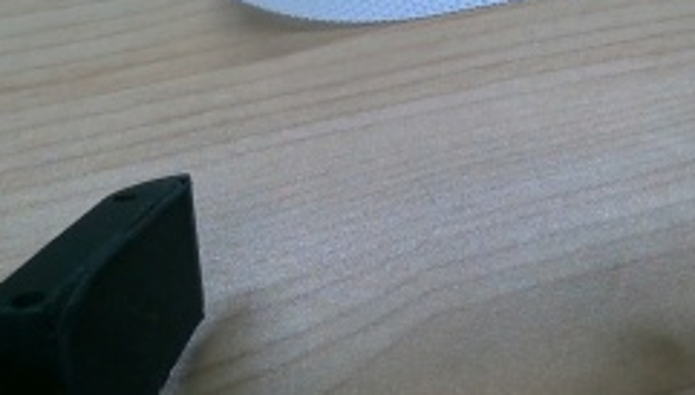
(1) Report the depth value at the point at 416,275. Tell me briefly.
Solution: The camera is 113mm from the point at 416,275.
(2) How far is the point at 206,252 from the point at 416,275? Tell me briefly.
Solution: ~39mm
(3) depth of the point at 87,15
Tell me briefly.
Solution: It's 146mm away.
(4) Depth estimate for the point at 275,361, please. Tell me briefly.
Solution: Roughly 107mm from the viewpoint.
(5) Say the depth of the point at 125,304. Tell me briefly.
Solution: It's about 75mm away.
